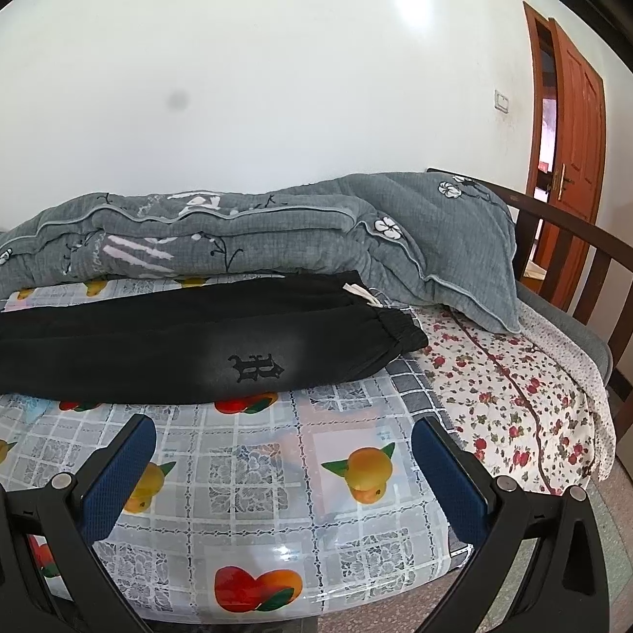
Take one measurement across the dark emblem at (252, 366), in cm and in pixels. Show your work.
Actual size ≈ 6.2 cm
Edge pixels: (233, 369), (279, 364)
Apparent size = √((279 - 233)² + (369 - 364)²) = 46 px
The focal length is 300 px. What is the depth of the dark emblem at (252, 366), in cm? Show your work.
Depth = focal length · actual size / apparent size = 300 · 6.2 / 46 = 40.4 cm
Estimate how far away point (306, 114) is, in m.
0.735
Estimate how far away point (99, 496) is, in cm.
6.6
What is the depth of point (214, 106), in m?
0.688
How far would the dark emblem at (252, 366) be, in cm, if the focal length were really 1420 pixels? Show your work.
Depth = focal length · actual size / apparent size = 1420 · 6.2 / 46 = 191.4 cm
